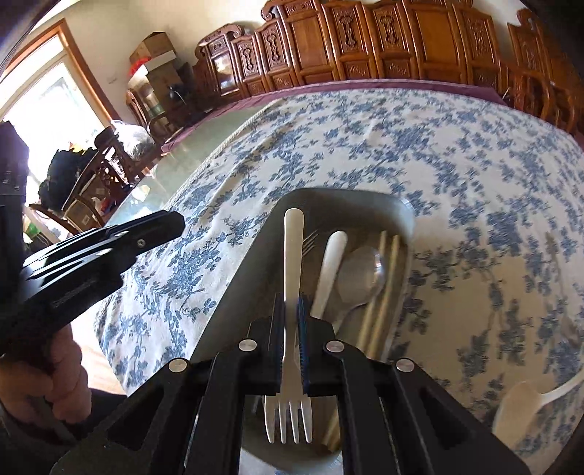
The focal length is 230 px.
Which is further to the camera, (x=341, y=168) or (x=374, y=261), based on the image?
(x=341, y=168)

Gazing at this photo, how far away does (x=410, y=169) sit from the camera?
0.825ft

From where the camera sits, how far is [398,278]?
177mm

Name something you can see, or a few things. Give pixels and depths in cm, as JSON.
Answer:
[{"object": "grey metal tray", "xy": [252, 256], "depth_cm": 18.4}, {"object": "metal fork", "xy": [309, 241], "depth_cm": 23.4}, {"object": "white spoon", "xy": [330, 263], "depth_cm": 16.9}, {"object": "metal spoon", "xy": [360, 274], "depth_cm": 17.8}]

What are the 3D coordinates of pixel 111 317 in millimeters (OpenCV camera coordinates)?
(-308, 122, 280)

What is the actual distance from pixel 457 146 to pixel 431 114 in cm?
12.8

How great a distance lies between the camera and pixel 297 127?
425mm

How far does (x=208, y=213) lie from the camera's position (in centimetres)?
33.7

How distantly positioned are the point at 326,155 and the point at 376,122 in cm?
13.5

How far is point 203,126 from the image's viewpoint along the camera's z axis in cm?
74.8

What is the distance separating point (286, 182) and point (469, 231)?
0.247 metres

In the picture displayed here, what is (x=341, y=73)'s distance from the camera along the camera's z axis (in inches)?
37.41

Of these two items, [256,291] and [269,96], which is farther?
[269,96]

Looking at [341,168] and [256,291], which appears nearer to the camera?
[256,291]

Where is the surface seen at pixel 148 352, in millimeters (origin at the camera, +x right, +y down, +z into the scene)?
(-178, 132, 217)

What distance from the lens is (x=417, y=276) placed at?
0.573 ft

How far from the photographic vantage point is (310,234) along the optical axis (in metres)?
0.238

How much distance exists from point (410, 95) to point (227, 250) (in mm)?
534
